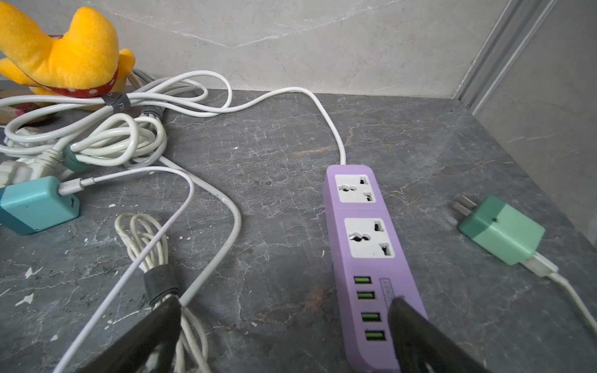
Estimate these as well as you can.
**Question:** If the arm is centered on the purple power strip at (372, 272) and needs to be centered on the teal plug adapter at (54, 206), does it move right or left in the camera view?
**Answer:** left

**Question:** Would a leftward swipe starting at the teal plug adapter at (54, 206), as seen by the camera, head toward the purple power strip at (372, 272)?
**Answer:** no

